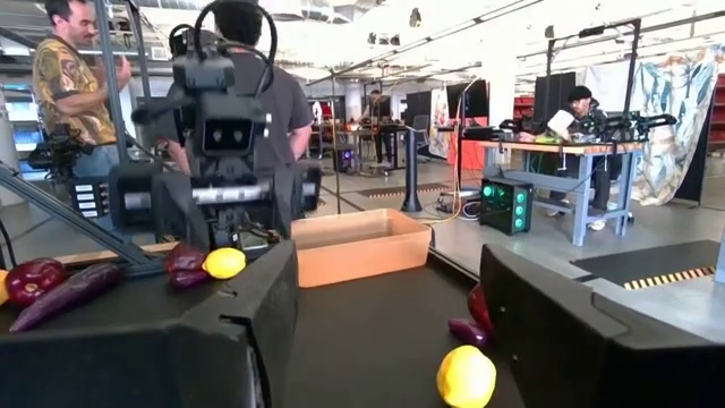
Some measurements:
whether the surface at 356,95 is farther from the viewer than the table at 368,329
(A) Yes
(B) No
(A)
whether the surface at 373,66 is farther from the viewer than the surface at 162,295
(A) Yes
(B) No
(A)
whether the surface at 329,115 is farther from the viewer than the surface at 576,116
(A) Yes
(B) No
(A)
